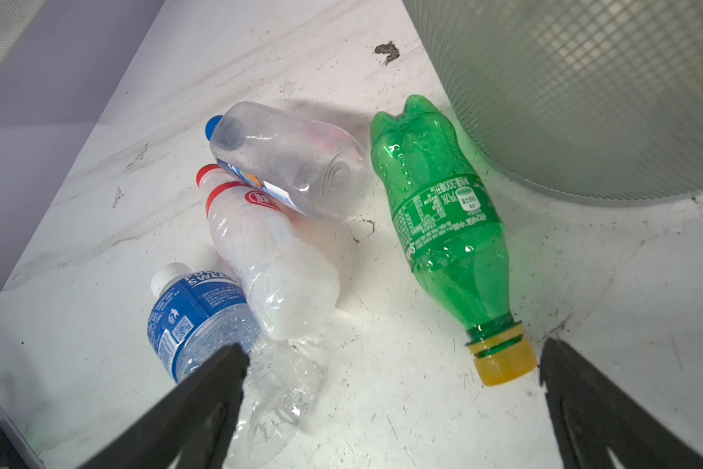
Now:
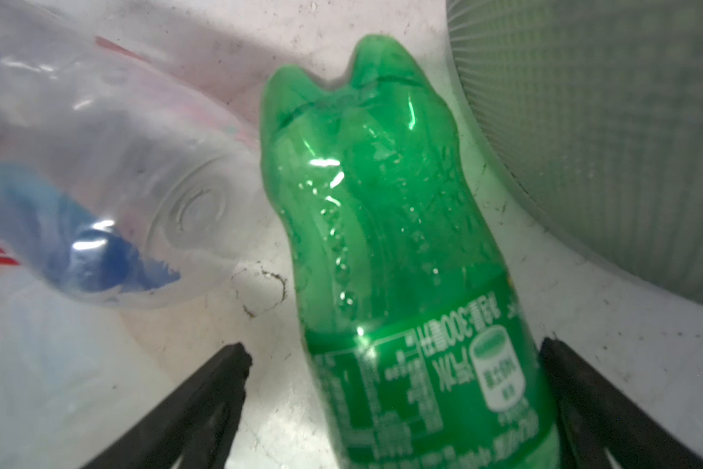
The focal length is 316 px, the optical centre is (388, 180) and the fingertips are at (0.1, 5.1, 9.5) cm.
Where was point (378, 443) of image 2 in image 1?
[423, 227]
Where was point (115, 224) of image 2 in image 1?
[311, 177]
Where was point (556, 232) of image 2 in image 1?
[515, 179]
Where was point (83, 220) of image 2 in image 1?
[300, 177]
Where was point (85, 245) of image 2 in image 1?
[302, 189]
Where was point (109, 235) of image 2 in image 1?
[309, 184]
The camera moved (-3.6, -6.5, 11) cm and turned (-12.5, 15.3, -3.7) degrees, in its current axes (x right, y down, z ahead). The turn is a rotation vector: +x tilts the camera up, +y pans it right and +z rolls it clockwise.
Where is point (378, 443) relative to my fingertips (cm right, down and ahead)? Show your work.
Match in image 1: (423, 227)
Lens distortion: small
Corrected for the turn = (423, 227) rotated by (12.5, -15.3, 3.7) degrees = (337, 157)
Disparity in y = 157 − 443 = -286 px
Pixels from centre = 157 − 180 = -23 px
Depth = (focal length × move down − pixels from centre × move ahead) / disparity = (316 × (-6.5) − (-23) × 11) / (-286) = (-2054 − (-253)) / (-286) = -1801 / (-286) = 6.3 cm
Right of the camera ≈ -0.2 cm
Down from the camera ≈ 4.9 cm
From the fingertips = (right, down, depth) − fingertips = (-0.2, 4.9, 6.3) − (0.1, 5.1, 9.5) = (-0.3, -0.2, -3.2) cm
Would closing now pinch that exact spot? maybe
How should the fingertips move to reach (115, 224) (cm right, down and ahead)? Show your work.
Match in image 1: (311, 177)
Lens distortion: small
Corrected for the turn = (311, 177) rotated by (12.5, -15.3, 3.7) degrees = (211, 93)
Disparity in y = 93 − 224 = -131 px
Pixels from centre = 93 − 180 = -87 px
Depth = (focal length × move down − pixels from centre × move ahead) / disparity = (316 × (-6.5) − (-87) × 11) / (-131) = (-2054 − (-957)) / (-131) = -1097 / (-131) = 8.4 cm
Right of the camera = (x − centre x) × depth / focal length = (115 − 388) × 8.4 / 316 = -7.3 cm
Down from the camera = (y − centre y) × depth / focal length = (224 − 180) × 8.4 / 316 = 1.2 cm
From the fingertips = (right, down, depth) − fingertips = (-7.3, 1.2, 8.4) − (0.1, 5.1, 9.5) = (-7.4, -3.9, -1.1) cm
Would closing now pinch that exact spot? no
